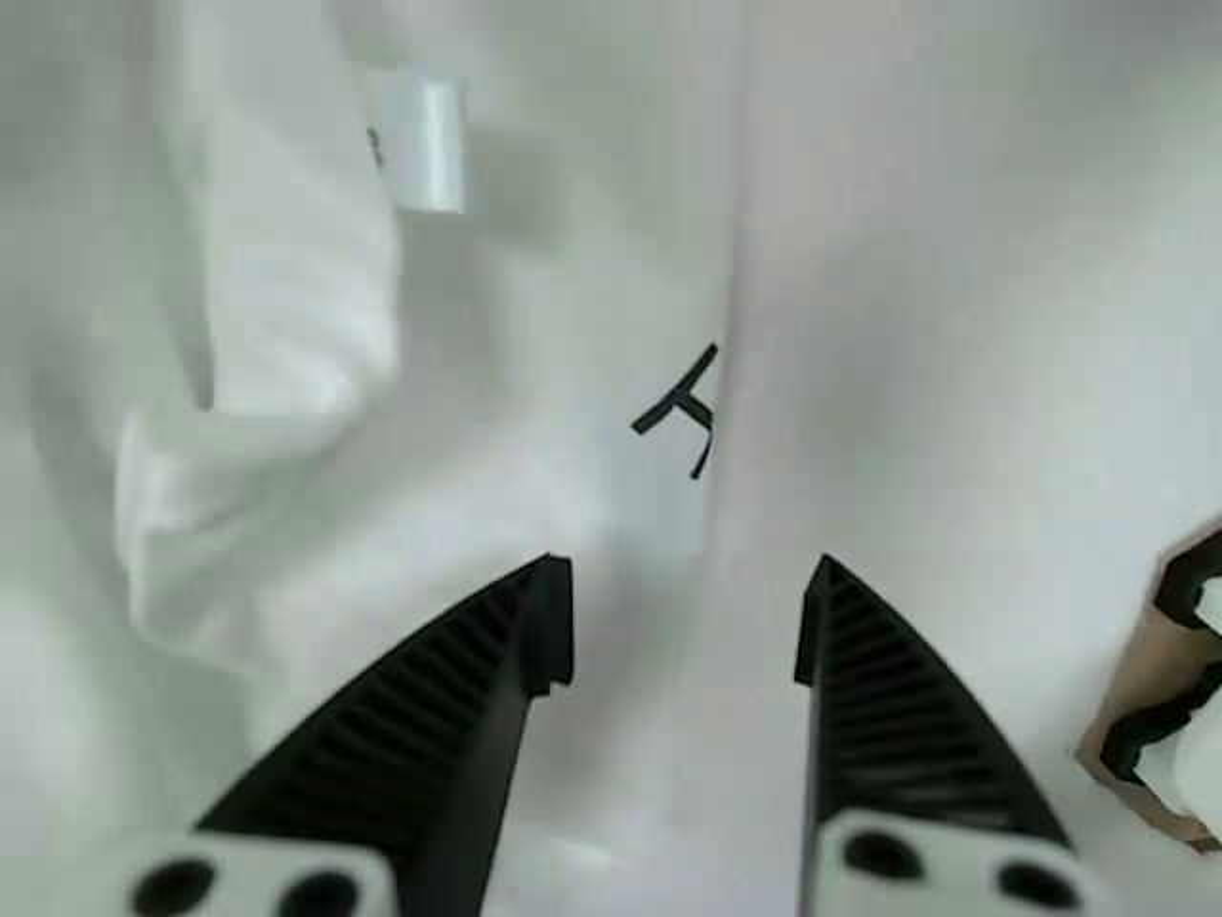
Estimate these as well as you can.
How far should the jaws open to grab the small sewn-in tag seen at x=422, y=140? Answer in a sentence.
The real width of the small sewn-in tag seen at x=422, y=140 is roughly 1.3 cm.
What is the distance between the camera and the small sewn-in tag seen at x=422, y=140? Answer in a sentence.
From where the picture was taken, the small sewn-in tag seen at x=422, y=140 is about 12.4 cm away.
